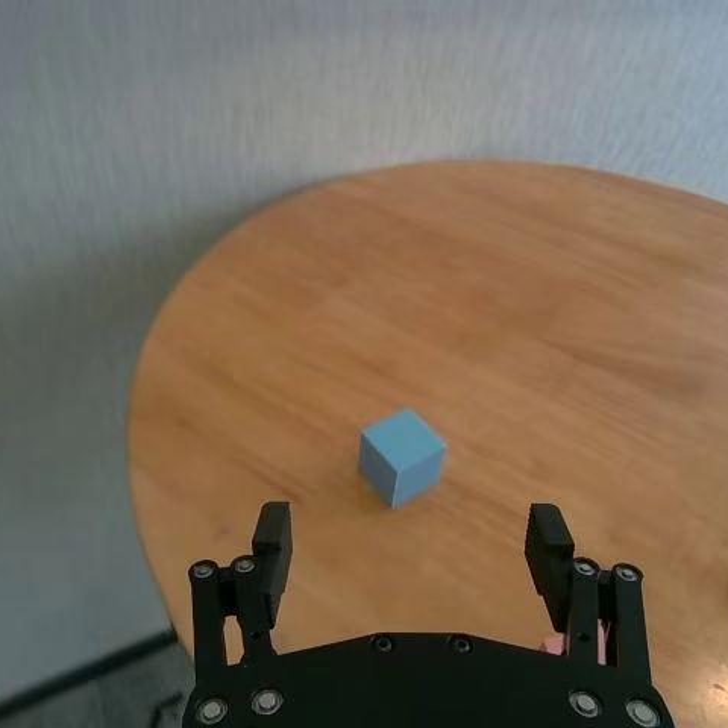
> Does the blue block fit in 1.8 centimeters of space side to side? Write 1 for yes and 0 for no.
0
